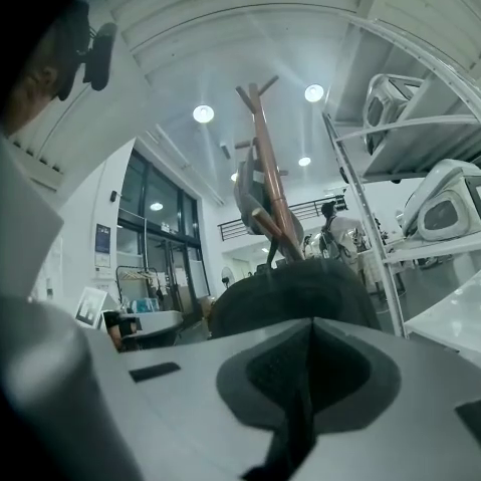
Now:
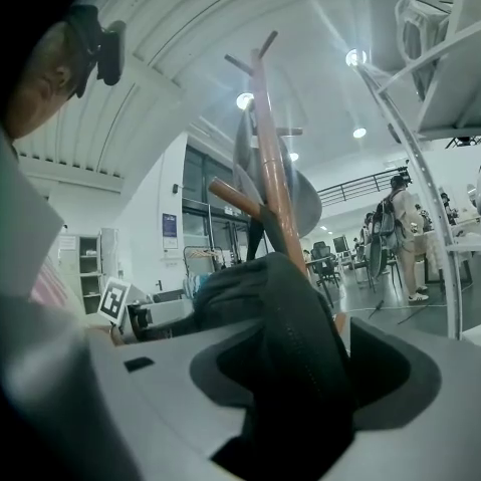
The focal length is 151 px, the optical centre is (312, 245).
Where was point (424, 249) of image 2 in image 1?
[362, 266]
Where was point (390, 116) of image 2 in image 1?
[342, 161]
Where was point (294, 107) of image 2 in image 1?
[248, 129]
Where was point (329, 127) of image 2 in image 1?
[278, 152]
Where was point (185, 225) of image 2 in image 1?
[118, 240]
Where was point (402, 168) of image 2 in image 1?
[339, 196]
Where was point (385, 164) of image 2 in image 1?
[324, 191]
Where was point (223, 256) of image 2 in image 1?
[158, 279]
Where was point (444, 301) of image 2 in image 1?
[384, 307]
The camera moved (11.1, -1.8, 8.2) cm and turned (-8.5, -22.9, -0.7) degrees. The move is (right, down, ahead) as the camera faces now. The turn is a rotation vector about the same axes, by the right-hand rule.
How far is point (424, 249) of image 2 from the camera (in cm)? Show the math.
In image 1: (362, 266)
Lens distortion: too large to triangulate
Depth ~ 147.4 cm
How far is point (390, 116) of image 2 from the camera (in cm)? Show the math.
In image 1: (342, 161)
Lens distortion: too large to triangulate
Depth ~ 44.5 cm
